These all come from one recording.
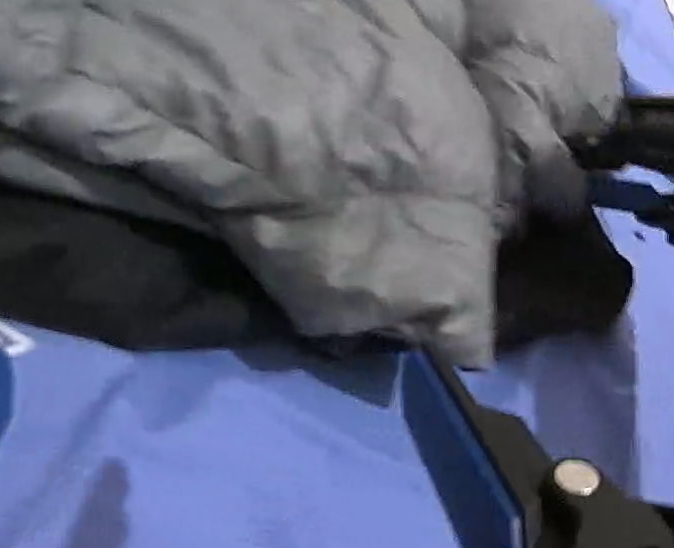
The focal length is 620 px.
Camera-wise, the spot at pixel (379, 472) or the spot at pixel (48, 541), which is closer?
the spot at pixel (48, 541)

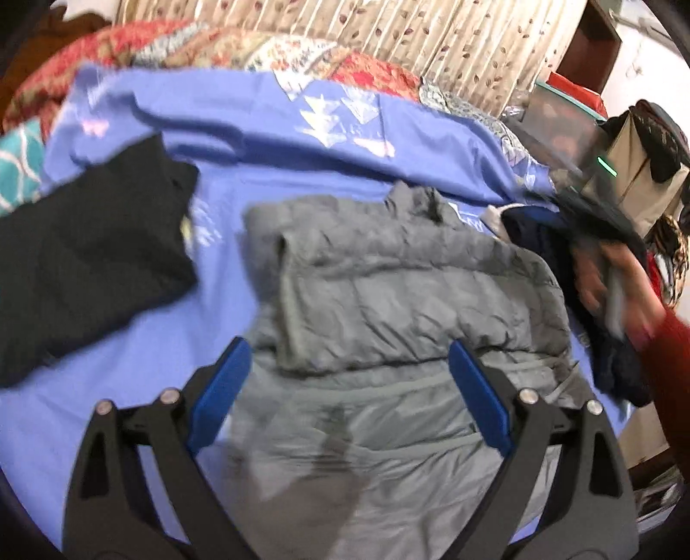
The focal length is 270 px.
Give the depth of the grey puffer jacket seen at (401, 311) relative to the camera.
Depth: 22.3 cm.

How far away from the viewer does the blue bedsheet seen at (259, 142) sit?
36.7 cm, roughly.

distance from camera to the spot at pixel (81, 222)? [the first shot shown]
About 21.4 cm.

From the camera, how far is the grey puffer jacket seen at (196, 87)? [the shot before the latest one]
Around 20.7 cm.

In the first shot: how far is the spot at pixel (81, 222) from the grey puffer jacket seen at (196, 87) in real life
About 6.6 cm apart.

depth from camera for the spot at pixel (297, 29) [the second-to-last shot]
Maybe 23.2 cm.

